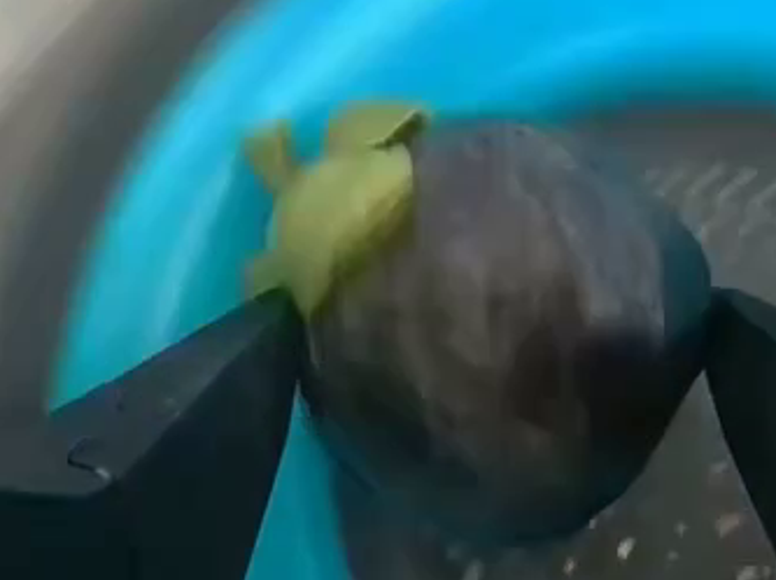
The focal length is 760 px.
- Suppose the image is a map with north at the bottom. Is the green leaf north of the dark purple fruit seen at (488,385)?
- No
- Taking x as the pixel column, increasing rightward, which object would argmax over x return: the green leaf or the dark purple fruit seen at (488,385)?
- The dark purple fruit
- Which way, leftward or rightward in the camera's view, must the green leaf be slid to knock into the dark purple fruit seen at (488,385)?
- Rightward
